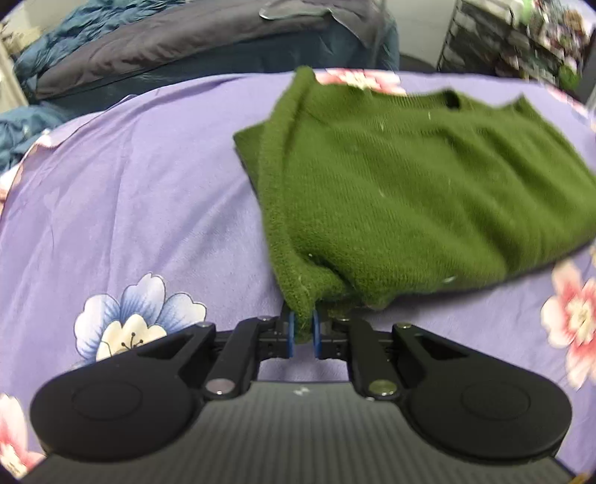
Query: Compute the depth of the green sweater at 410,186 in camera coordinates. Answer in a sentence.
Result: I'd say 22.0 cm.
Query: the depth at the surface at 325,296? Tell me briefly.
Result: Around 17.1 cm.
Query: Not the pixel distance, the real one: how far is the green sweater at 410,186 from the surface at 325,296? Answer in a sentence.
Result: It's about 12.2 cm.
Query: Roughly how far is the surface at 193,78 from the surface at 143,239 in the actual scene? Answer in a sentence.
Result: My estimate is 74.5 cm.
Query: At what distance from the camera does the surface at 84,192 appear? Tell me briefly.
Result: Estimated at 26.0 cm.
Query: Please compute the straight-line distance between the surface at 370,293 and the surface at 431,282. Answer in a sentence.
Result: I get 5.2 cm.
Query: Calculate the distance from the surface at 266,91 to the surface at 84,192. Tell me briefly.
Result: About 28.9 cm.
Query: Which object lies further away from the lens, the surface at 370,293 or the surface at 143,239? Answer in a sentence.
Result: The surface at 143,239 is the more distant one.
